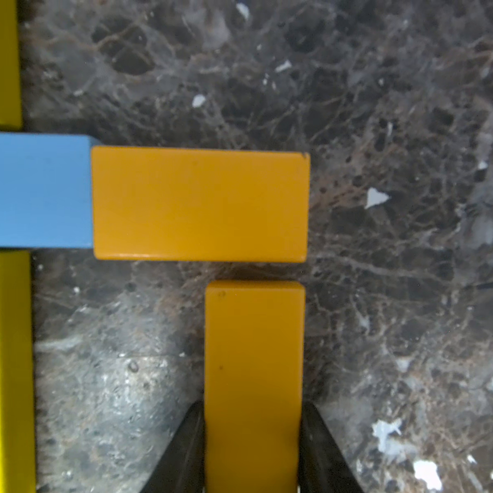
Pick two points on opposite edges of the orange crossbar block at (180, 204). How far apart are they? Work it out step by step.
Real size ≈ 6.0 cm
Edges: (92, 202), (308, 208)
Size in the image = √((308 - 92)² + (208 - 202)²) = 216 px
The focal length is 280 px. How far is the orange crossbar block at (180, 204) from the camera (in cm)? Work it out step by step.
Distance from the camera = focal length · real size / size in the image = 280 · 6.0 / 216 = 7.8 cm
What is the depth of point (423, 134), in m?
0.093
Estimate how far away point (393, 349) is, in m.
0.100
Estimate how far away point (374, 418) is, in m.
0.102
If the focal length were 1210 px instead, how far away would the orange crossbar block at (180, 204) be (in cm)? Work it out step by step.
Distance from the camera = focal length · real size / size in the image = 1210 · 6.0 / 216 = 33.6 cm
